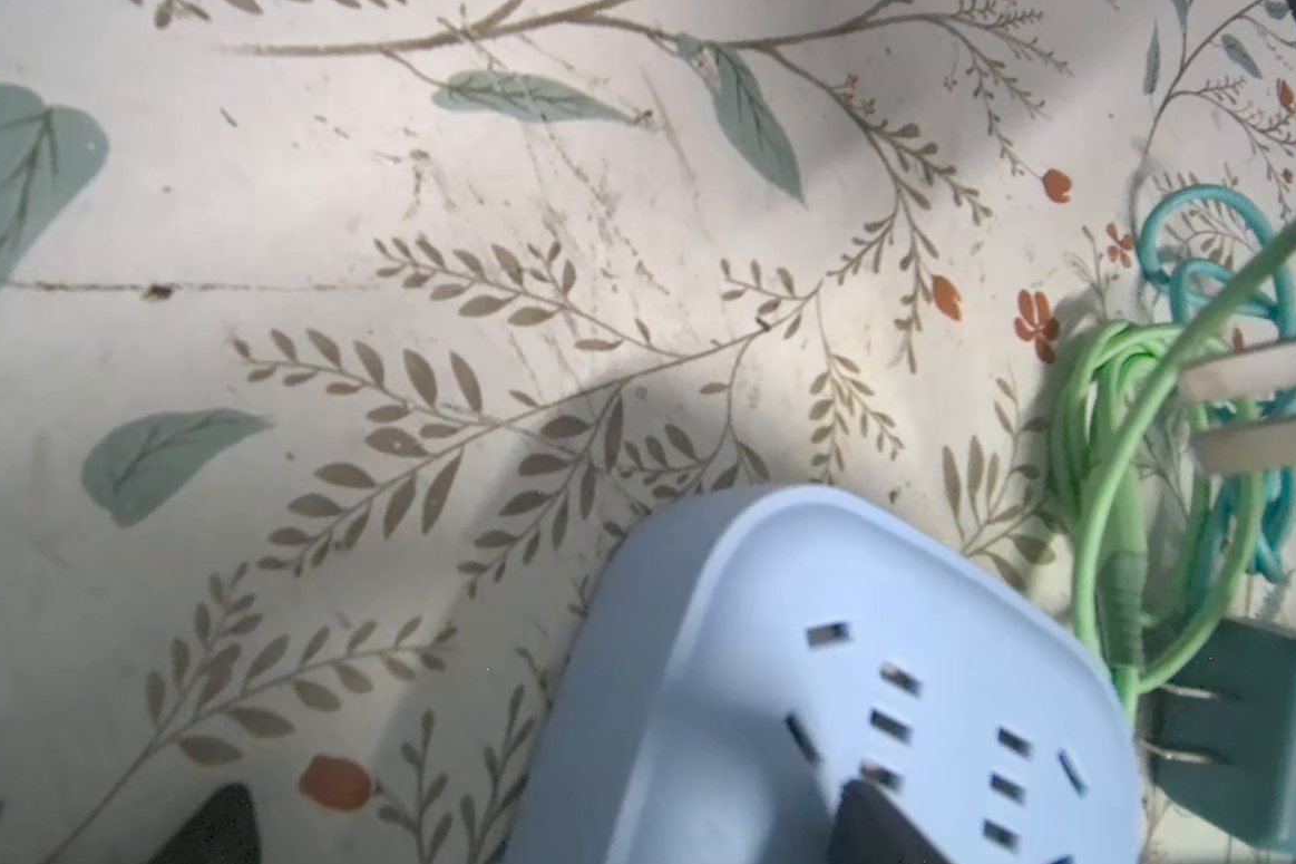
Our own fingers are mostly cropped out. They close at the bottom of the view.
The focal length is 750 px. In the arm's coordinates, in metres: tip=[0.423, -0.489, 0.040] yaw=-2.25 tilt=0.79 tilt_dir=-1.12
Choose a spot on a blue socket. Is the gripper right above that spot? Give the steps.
Blue socket: pixel (804, 774)
Spot straight below the gripper: (481, 793)
Gap right in the image ~ 0.034 m
Gap up in the image ~ 0.006 m
Image right, in the arm's axes = (cos(yaw), sin(yaw)) = (cos(-2.25), sin(-2.25)) = (-0.628, -0.778)
Image up, in the arm's axes = (-sin(yaw), cos(yaw)) = (0.778, -0.628)
Move = gap right * image right + gap up * image up = 0.034 * (-0.628, -0.778) + 0.006 * (0.778, -0.628) = (-0.017, -0.030) m
Goal = tip + move = (0.423, -0.489) + (-0.017, -0.030) = (0.406, -0.519) m
Distance to move = sqrt((-0.017)**2 + (-0.030)**2) = 0.034 m
Lined up (within 0.02 m)? 0.034 >= 0.02, so no
